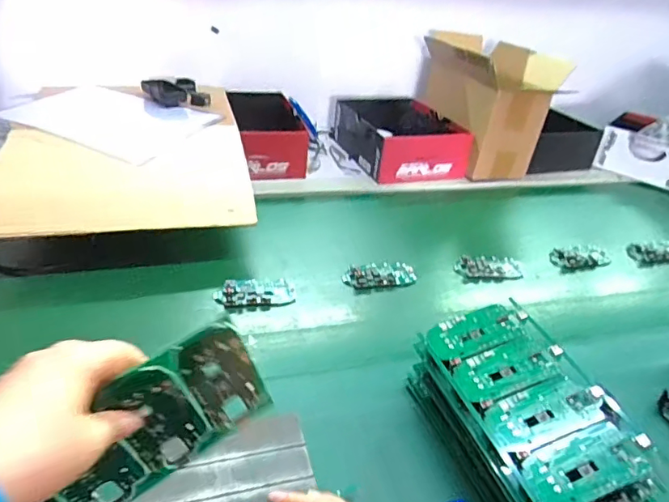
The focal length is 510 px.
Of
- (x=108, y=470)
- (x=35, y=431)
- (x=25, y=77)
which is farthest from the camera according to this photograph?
(x=25, y=77)

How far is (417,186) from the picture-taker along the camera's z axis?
969 millimetres

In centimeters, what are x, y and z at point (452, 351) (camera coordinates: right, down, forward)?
(11.0, 9.4, 48.2)

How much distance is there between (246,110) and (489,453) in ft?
2.667

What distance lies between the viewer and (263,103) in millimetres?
1021

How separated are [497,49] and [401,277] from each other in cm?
61.8

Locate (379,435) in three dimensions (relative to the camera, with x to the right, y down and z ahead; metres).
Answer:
(0.042, 0.171, 0.478)

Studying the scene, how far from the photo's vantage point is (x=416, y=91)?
1.116m

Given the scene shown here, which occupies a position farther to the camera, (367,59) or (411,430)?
(367,59)

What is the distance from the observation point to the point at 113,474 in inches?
13.13

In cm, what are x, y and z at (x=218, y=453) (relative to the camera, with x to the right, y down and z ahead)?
(-10.0, 17.3, 43.8)

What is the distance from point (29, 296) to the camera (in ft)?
2.069

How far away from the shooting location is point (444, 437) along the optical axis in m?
0.477

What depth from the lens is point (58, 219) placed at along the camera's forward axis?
0.632 meters

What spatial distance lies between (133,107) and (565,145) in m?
0.926

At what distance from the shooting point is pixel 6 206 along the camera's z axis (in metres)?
0.621

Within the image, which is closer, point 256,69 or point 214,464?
point 214,464

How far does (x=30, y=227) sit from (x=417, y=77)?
2.698 ft

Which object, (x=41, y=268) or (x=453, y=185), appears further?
(x=453, y=185)

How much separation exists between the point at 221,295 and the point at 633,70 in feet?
4.320

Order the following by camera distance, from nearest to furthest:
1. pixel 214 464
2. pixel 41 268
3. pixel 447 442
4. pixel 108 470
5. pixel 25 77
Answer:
pixel 108 470 < pixel 214 464 < pixel 447 442 < pixel 41 268 < pixel 25 77

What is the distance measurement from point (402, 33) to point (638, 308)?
728 millimetres

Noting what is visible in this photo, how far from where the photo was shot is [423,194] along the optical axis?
984 millimetres
